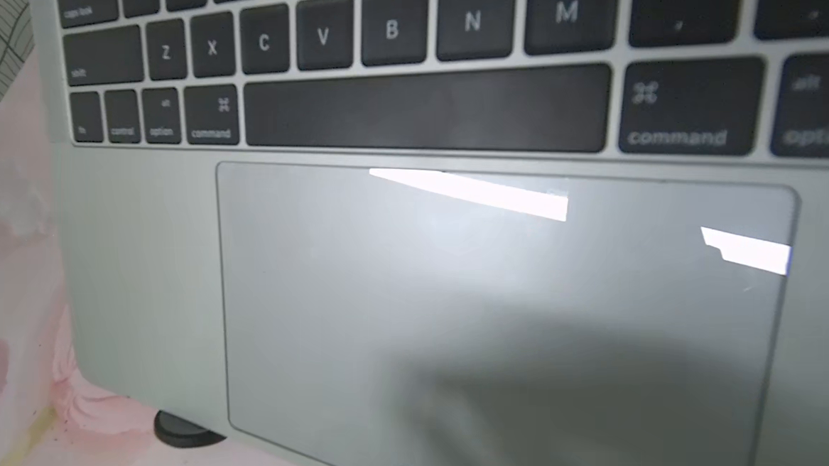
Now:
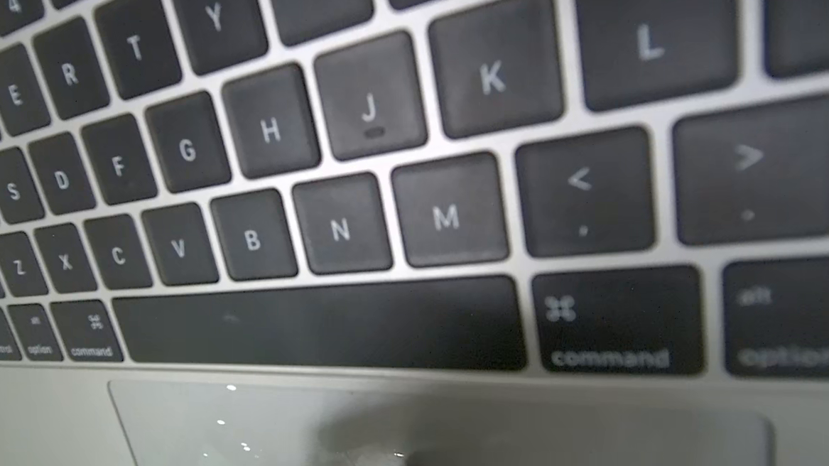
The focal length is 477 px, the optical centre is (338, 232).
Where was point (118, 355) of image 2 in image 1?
[235, 138]
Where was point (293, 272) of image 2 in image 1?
[420, 59]
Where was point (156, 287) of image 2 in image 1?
[291, 72]
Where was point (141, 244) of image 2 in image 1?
[289, 31]
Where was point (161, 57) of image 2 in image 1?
out of view
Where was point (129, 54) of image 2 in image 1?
out of view
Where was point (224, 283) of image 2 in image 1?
[355, 68]
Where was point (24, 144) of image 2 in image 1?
out of view
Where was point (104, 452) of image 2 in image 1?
[202, 229]
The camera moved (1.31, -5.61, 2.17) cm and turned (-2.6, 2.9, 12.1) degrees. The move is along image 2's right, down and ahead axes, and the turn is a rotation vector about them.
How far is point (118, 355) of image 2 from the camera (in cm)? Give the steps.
In image 1: (235, 138)
Lens distortion: small
Without the rotation = (235, 138) rotated by (2.6, -2.9, -12.1) degrees = (188, 141)
Disparity in y = 141 - 355 = -214 px
Pixels from centre = 141 - 232 = -91 px
Depth = (focal length × move down - pixels from centre × move ahead) / disparity = (477 × (-5.61) - (-91) × 2.17) / (-214) = (-2675.97 - (-197.47)) / (-214) = -2478.5 / (-214) = 11.6 cm
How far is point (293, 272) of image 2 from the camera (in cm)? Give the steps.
In image 1: (420, 59)
Lens distortion: small, but non-square pixels can throw off triangulation
Depth by eye ≈ 9.2 cm
